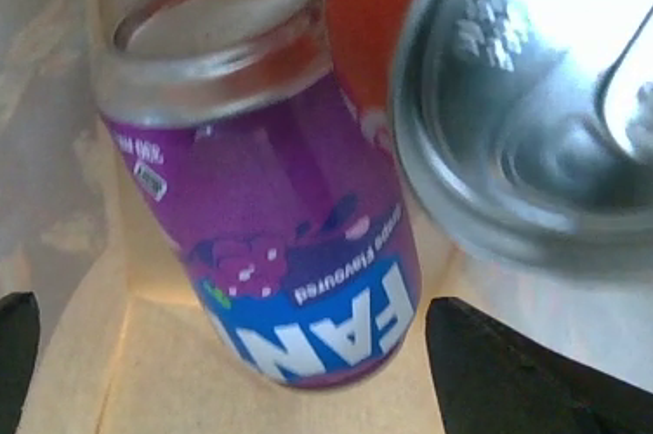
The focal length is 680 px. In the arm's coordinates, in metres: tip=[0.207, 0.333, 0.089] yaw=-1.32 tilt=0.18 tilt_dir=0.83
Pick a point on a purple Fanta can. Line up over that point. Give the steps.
Purple Fanta can: pixel (277, 233)
Spot straight below the gripper: (238, 268)
Error right in the picture: about 0.008 m
Error up in the picture: about 0.011 m
Picture right, in the arm's axes = (cos(yaw), sin(yaw)) = (cos(-1.32), sin(-1.32)) = (0.248, -0.969)
Picture up, in the arm's axes = (-sin(yaw), cos(yaw)) = (0.969, 0.248)
Move = error right * picture right + error up * picture up = 0.008 * (0.248, -0.969) + 0.011 * (0.969, 0.248) = (0.013, -0.005) m
New position = tip + move = (0.207, 0.333) + (0.013, -0.005) = (0.220, 0.328) m
Length of the move = sqrt(0.013^2 + (-0.005)^2) = 0.014 m
Lined up before the move (within 0.02 m)? 0.014 < 0.02, so yes
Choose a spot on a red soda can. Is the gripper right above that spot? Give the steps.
Red soda can: pixel (563, 33)
Spot straight below the gripper: (238, 268)
Error right in the picture: about 0.033 m
Error up in the picture: about 0.088 m
Picture right, in the arm's axes = (cos(yaw), sin(yaw)) = (cos(-1.32), sin(-1.32)) = (0.248, -0.969)
Picture up, in the arm's axes = (-sin(yaw), cos(yaw)) = (0.969, 0.248)
Move = error right * picture right + error up * picture up = 0.033 * (0.248, -0.969) + 0.088 * (0.969, 0.248) = (0.093, -0.010) m
New position = tip + move = (0.207, 0.333) + (0.093, -0.010) = (0.300, 0.323) m
Length of the move = sqrt(0.093^2 + (-0.010)^2) = 0.094 m
Lined up (within 0.02 m)? 0.094 >= 0.02, so no
